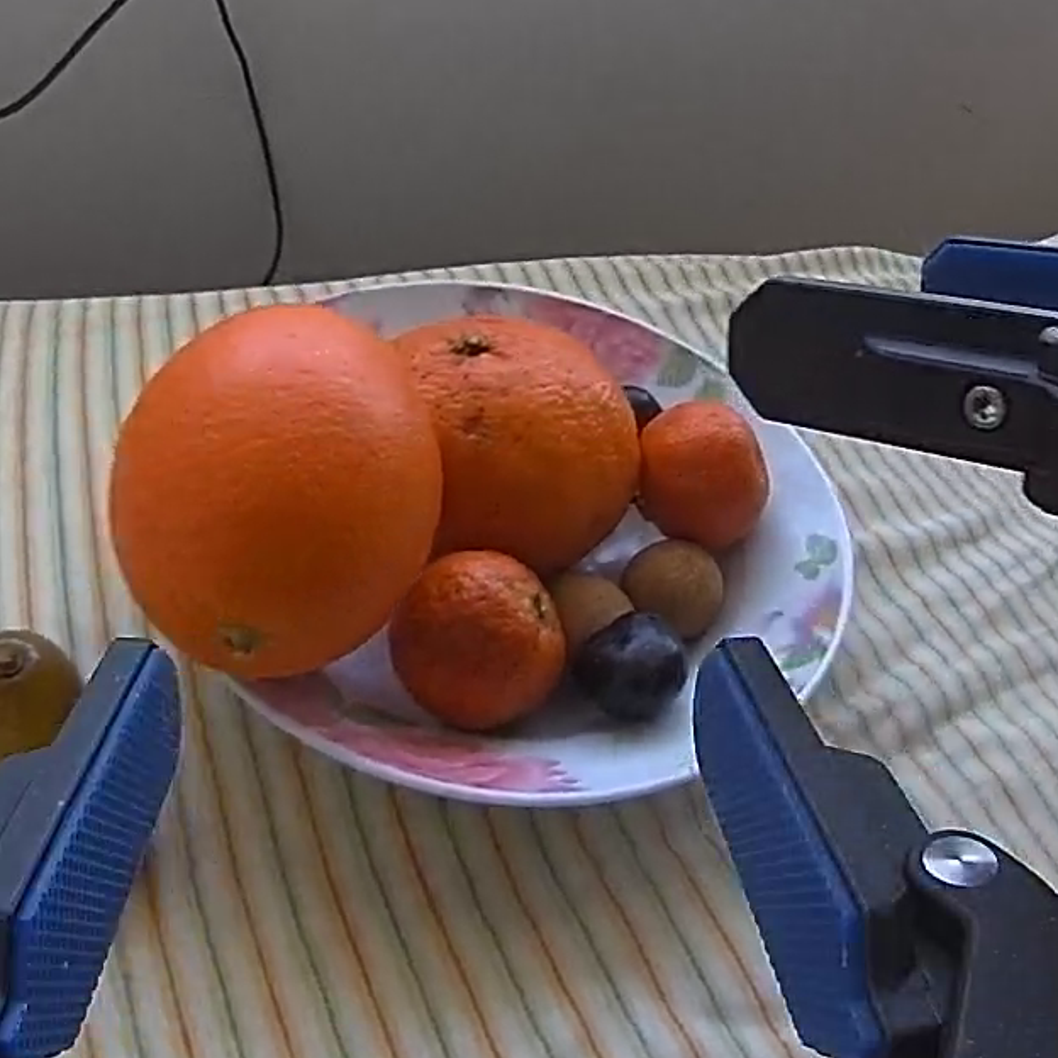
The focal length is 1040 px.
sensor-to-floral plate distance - 25.3 cm
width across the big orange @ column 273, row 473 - 6.4 cm
